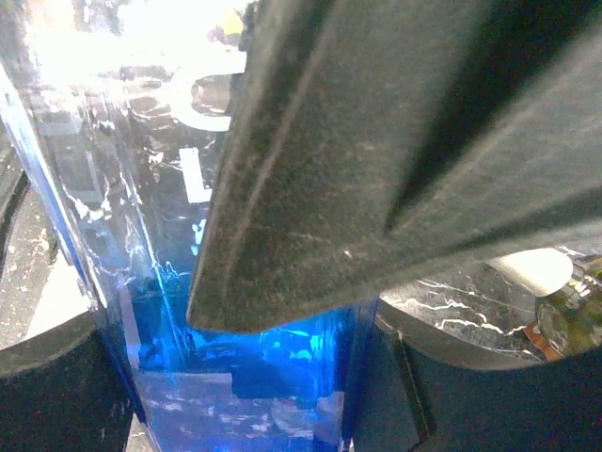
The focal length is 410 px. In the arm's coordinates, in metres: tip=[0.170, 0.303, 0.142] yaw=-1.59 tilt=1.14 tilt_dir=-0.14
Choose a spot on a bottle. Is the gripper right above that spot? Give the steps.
Bottle: at (589, 289)
Going straight down, the gripper lands at: (245, 282)
Offset right in the picture ≈ 0.209 m
Offset up in the picture ≈ 0.003 m
Picture right, in the arm's axes = (cos(yaw), sin(yaw)) = (cos(-1.59), sin(-1.59)) = (-0.019, -1.000)
Picture up, in the arm's axes = (-sin(yaw), cos(yaw)) = (1.000, -0.019)
Move = offset right × picture right + offset up × picture up = 0.209 × (-0.019, -1.000) + 0.003 × (1.000, -0.019) = (-0.001, -0.209) m
New position = tip + move = (0.170, 0.303) + (-0.001, -0.209) = (0.169, 0.094) m
Distance to move = √((-0.001)² + (-0.209)²) = 0.209 m
Lined up (within 0.02 m)? 0.209 ≥ 0.02, so no
